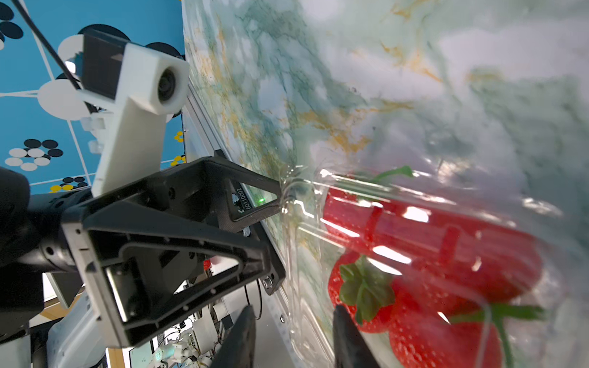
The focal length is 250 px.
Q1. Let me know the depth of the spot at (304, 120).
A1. Roughly 6.6 in.

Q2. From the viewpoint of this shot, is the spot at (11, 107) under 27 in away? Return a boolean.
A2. True

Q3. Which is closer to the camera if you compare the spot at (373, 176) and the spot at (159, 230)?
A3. The spot at (159, 230).

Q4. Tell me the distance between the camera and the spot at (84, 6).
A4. Roughly 12.8 in.

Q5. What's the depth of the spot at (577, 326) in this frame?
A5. Roughly 3.3 in.

